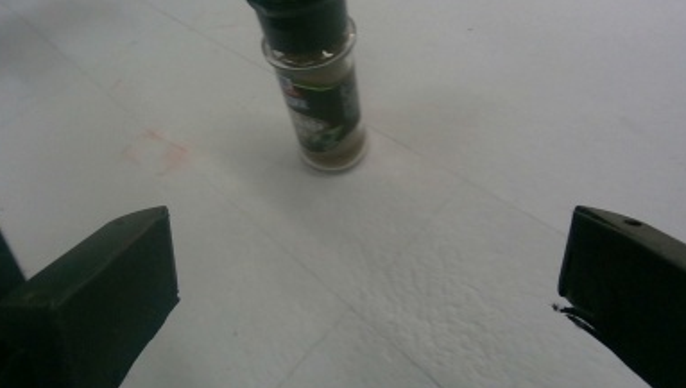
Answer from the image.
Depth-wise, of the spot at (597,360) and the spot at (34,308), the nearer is the spot at (34,308).
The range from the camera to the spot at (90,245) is 3 inches.
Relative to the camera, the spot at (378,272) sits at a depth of 7 inches.
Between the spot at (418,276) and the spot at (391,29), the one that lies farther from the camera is the spot at (391,29).
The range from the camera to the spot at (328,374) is 7 inches.
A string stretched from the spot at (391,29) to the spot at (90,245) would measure 11 inches.
